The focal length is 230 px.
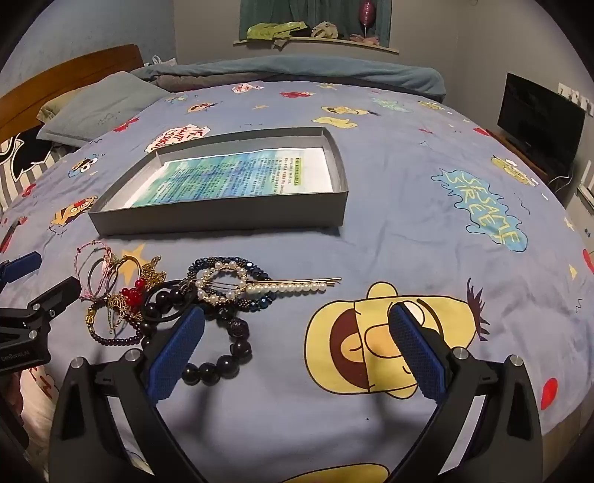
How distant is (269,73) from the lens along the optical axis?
951 mm

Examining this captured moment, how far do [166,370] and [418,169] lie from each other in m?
0.358

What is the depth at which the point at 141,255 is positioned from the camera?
0.193 m

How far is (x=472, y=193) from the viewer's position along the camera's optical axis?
0.819 feet

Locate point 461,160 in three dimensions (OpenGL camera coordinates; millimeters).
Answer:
(322, 159, -330)

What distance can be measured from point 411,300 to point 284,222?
12.3cm

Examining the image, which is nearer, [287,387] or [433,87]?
[287,387]

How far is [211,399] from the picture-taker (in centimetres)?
11.9

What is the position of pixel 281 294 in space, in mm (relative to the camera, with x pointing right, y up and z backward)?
(-9, -36, -163)

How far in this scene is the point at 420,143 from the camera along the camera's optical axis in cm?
37.2

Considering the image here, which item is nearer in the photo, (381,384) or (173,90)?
(381,384)

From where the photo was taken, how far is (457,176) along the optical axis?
27.9cm

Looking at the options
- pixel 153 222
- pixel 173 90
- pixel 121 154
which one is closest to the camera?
pixel 153 222

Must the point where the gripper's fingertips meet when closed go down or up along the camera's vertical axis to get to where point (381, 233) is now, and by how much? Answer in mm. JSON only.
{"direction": "up", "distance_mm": 46}

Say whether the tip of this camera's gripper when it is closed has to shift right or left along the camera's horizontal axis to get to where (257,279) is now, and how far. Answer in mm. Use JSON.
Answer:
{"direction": "left", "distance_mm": 28}

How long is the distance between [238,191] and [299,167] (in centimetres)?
8.8

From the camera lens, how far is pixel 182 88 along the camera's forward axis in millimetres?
956

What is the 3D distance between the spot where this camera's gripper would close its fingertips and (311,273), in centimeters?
4.6

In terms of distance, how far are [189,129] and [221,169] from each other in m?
0.286

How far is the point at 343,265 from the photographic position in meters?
0.175

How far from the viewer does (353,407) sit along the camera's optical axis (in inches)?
4.50

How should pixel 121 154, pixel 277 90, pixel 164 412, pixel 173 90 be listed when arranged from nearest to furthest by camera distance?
pixel 164 412, pixel 121 154, pixel 277 90, pixel 173 90

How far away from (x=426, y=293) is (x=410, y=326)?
0.301 ft

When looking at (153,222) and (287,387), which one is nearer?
(287,387)

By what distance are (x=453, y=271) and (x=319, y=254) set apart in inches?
4.77

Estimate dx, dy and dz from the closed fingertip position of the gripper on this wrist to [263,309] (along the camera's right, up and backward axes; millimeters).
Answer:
(-23, -10, -28)

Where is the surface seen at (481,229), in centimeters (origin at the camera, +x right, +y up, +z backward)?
(22.4, 1.7, -20.5)
